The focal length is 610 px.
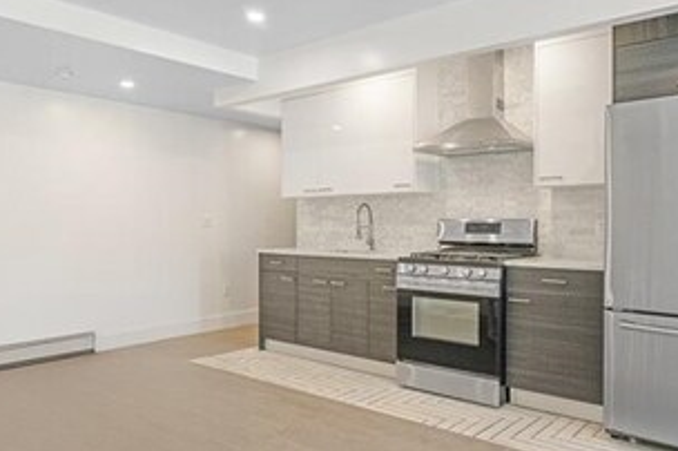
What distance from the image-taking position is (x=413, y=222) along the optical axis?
545 cm

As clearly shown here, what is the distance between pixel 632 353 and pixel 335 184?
9.64 ft

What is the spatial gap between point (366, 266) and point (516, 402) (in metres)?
1.60

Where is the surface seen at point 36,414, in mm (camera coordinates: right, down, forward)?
(-1978, 1237, 3905)

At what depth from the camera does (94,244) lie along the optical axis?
5945mm

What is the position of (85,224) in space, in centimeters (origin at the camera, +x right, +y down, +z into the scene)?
(-248, 0, 588)

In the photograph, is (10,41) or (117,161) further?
(117,161)

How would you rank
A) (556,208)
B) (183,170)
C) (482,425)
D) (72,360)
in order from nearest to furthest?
(482,425) < (556,208) < (72,360) < (183,170)

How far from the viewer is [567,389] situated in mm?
3823

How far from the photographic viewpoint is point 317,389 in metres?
4.52

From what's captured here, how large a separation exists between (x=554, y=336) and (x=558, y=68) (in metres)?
1.77

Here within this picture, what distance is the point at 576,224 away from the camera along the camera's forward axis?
14.5 feet

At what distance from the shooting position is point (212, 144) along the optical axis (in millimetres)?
7073

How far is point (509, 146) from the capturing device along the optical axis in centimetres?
449

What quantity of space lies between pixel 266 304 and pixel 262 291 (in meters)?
0.15

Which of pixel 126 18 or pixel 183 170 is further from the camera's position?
pixel 183 170

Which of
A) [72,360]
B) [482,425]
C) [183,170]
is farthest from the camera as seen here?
[183,170]

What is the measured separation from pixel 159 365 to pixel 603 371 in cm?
360

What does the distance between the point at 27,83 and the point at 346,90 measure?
2.83 metres

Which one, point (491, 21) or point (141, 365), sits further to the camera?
point (141, 365)

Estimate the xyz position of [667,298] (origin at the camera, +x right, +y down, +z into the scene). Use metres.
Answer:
(1.73, 0.39, 3.21)

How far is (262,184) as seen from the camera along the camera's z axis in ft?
25.2

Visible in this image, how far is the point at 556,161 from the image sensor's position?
4.09m
